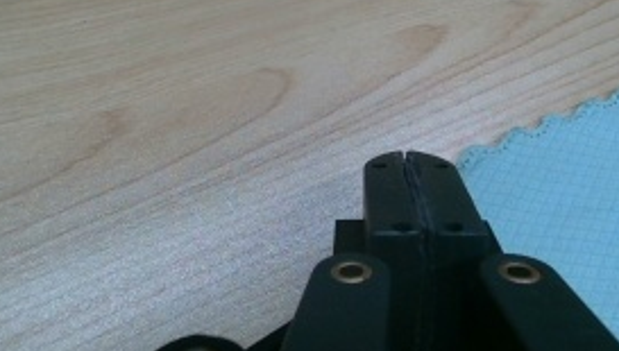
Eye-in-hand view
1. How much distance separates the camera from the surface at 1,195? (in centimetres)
11.0 cm
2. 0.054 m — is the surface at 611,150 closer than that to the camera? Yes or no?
No
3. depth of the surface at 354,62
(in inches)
5.4 in
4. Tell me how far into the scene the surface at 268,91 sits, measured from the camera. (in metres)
0.129 m
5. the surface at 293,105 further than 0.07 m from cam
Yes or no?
Yes
